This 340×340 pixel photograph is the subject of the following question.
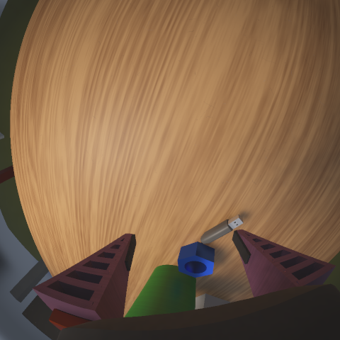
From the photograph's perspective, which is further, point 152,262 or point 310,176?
point 152,262

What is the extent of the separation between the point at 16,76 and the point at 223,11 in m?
0.316

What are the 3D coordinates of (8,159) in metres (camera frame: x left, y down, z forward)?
(2.414, -0.163, 1.509)

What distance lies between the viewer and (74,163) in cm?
16.6

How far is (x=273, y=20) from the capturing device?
0.070 metres

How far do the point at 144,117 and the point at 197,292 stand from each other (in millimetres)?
258

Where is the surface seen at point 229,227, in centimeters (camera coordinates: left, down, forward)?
(-5.3, 5.1, 13.1)

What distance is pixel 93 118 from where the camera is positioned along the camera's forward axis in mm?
140

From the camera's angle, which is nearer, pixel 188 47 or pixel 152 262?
pixel 188 47

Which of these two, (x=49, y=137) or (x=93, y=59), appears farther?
(x=49, y=137)

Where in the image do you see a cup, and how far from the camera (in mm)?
[165, 293], 140 mm

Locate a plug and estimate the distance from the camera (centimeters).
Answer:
(221, 229), 13.4 centimeters

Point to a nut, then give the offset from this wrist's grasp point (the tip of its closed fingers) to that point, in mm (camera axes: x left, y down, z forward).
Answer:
(196, 254), offset (-18, 47, 61)

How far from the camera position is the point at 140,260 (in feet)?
0.651

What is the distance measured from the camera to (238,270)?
16.5 centimetres

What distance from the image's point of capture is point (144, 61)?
110mm

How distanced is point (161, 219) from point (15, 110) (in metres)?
0.305

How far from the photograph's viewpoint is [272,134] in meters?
0.106

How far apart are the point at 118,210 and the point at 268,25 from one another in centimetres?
23.5

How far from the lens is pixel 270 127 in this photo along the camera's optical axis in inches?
4.13
